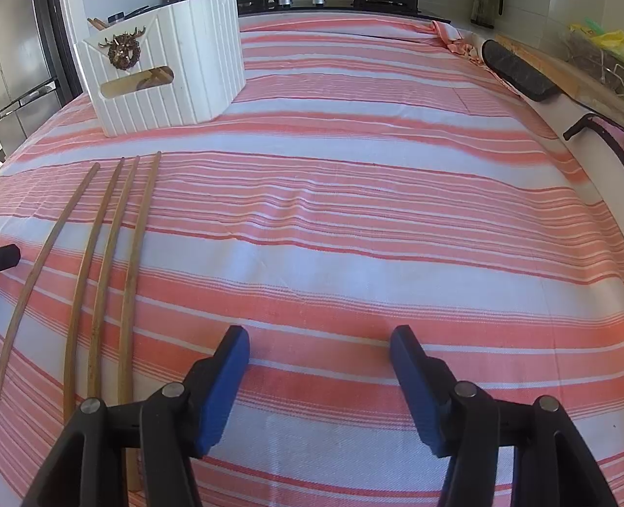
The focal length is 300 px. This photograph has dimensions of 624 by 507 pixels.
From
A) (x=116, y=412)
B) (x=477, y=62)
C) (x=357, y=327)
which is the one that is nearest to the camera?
(x=116, y=412)

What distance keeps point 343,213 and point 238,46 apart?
9.89 inches

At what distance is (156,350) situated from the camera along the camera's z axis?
0.394 feet

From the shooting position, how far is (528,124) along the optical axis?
0.795ft

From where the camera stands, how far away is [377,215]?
0.168 metres

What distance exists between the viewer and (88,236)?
0.550 ft

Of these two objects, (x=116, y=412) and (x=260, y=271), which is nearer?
(x=116, y=412)

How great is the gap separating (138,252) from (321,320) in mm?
114

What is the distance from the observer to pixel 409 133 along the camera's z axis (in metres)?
0.224

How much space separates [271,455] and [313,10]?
803mm

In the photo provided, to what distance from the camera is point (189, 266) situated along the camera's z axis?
0.150 metres

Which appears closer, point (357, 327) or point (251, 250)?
point (357, 327)

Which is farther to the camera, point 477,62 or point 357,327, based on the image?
point 477,62

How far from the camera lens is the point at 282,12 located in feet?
1.830

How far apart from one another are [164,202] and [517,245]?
8.96 inches

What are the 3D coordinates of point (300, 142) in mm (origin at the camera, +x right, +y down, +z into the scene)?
(-9, -86, 220)

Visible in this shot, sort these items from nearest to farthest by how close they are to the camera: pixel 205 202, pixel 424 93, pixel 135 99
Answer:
pixel 205 202
pixel 135 99
pixel 424 93

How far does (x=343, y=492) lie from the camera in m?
0.082

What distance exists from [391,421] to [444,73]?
0.431 meters

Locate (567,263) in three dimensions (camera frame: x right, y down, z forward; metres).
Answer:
(0.160, 0.007, 0.137)

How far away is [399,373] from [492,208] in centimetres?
13.0

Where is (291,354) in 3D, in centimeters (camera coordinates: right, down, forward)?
(-0.9, 4.2, 12.0)

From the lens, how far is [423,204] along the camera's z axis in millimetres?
172
